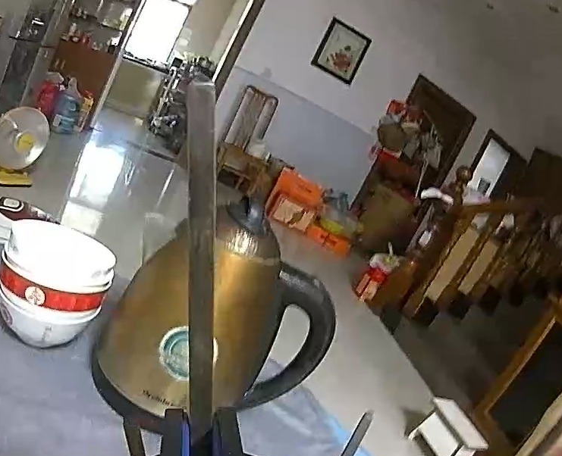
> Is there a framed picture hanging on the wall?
Yes, there is.
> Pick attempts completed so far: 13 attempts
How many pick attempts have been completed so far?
13 pick attempts have been completed so far.
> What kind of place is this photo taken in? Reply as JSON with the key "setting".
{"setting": "inside a home"}
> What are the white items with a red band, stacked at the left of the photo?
A stack of bowls
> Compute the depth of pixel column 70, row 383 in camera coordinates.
0.40 m
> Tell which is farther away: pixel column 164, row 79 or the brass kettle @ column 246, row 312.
Pixel column 164, row 79
